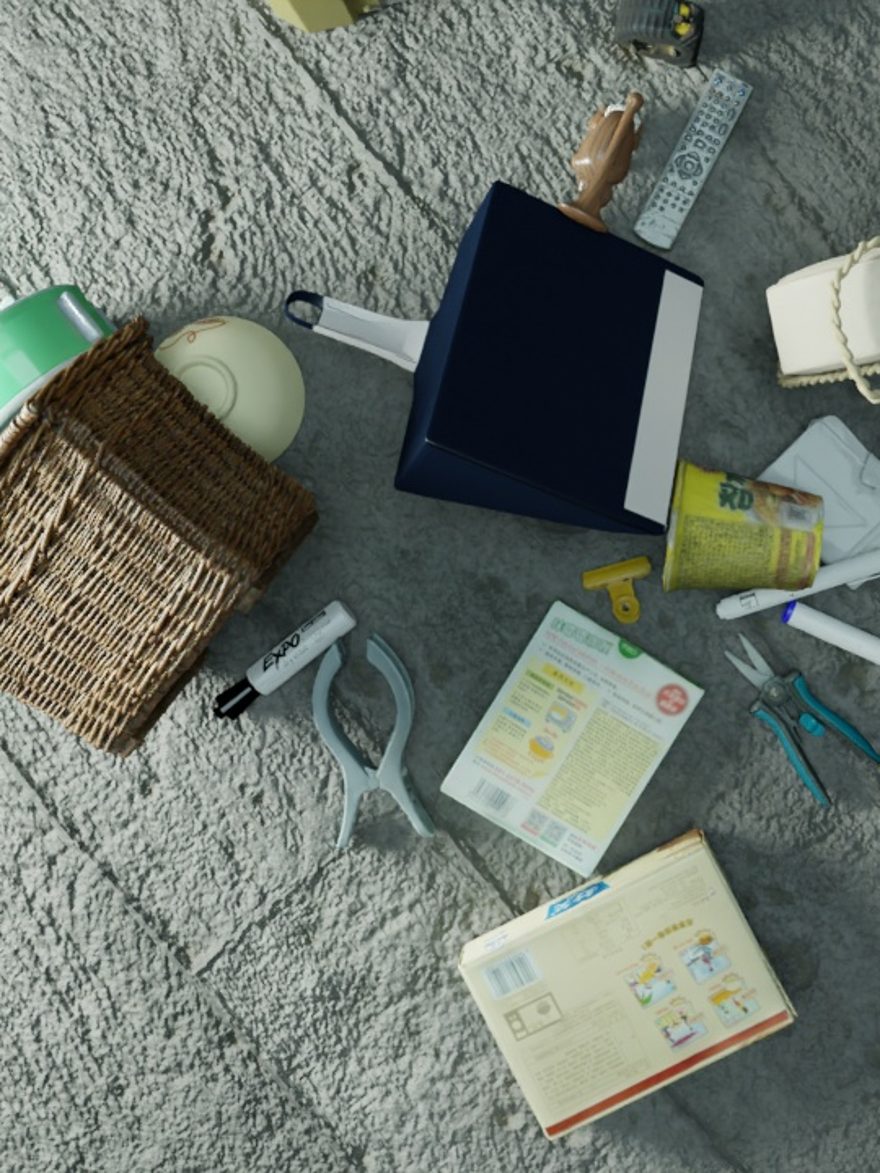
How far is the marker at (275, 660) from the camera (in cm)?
111.8
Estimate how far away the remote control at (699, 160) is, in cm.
110.0
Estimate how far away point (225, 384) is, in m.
1.041
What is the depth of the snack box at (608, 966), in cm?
112.3
